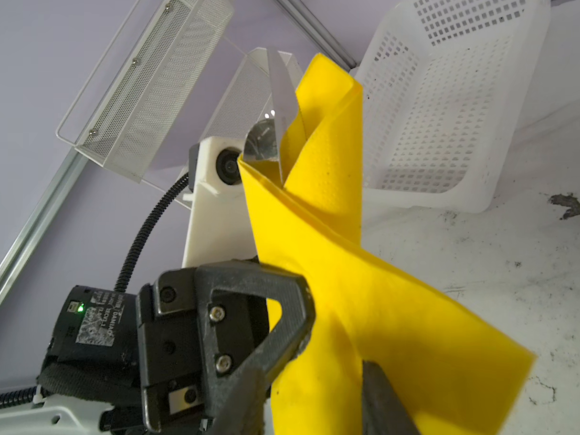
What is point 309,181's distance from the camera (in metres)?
0.115

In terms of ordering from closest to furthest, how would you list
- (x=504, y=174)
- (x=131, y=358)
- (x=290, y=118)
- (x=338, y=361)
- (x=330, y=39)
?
(x=338, y=361), (x=290, y=118), (x=131, y=358), (x=504, y=174), (x=330, y=39)

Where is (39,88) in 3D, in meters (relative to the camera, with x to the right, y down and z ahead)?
(-0.410, -0.200, 0.541)

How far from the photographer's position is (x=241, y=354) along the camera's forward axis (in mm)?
158

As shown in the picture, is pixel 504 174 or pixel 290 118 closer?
pixel 290 118

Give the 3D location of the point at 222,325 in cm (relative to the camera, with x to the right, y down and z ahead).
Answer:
(-3.2, 4.8, 15.9)

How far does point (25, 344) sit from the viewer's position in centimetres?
59.1

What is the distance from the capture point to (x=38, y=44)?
53.0 cm

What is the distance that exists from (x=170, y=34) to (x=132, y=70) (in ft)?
0.316

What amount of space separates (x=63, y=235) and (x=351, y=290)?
64.1cm

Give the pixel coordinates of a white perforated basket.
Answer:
(449, 92)

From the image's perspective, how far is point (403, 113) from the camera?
0.544 metres

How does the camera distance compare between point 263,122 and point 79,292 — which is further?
point 79,292

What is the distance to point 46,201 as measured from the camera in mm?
562

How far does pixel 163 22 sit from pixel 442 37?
503 millimetres

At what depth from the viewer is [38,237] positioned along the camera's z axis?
1.850 feet

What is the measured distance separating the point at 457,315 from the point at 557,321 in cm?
29.2

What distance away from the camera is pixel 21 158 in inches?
21.54
